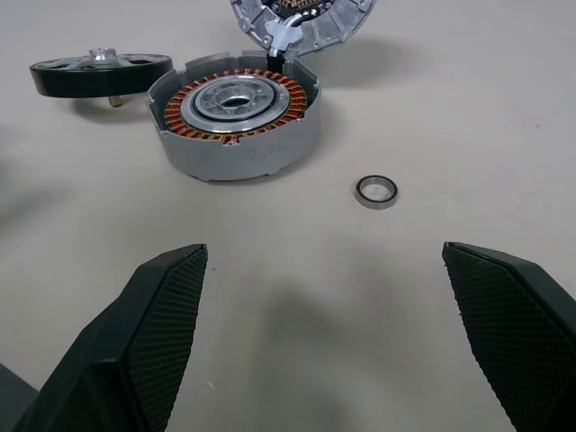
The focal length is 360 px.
- 0.03 meters: is the spot at pixel (164, 334) farther than that from the camera?
- yes
- 0.16 meters: is the spot at pixel (42, 65) farther than that from the camera?
- yes
- 0.4 meters: is the spot at pixel (264, 36) farther than that from the camera?
- no
- 0.1 meters: is the spot at pixel (145, 265) farther than that from the camera?
- no
- 0.1 meters: is the spot at pixel (66, 85) farther than that from the camera?
- yes
